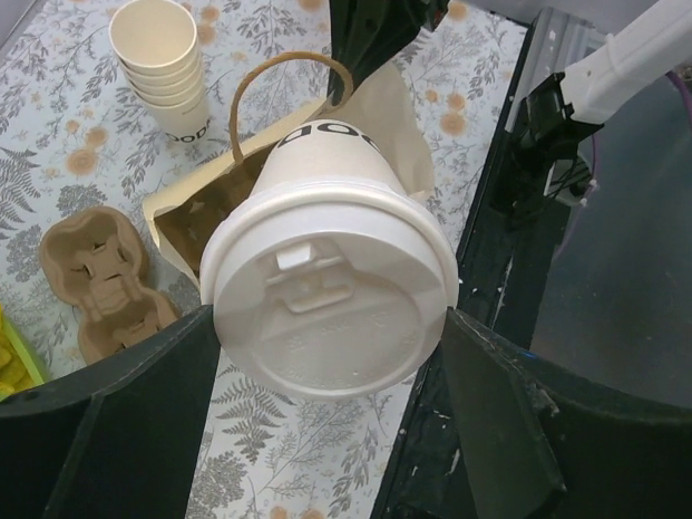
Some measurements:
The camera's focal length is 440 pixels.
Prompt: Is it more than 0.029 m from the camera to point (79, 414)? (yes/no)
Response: Yes.

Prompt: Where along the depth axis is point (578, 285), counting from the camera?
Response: 0.616 m.

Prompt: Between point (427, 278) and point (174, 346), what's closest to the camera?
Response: Point (174, 346).

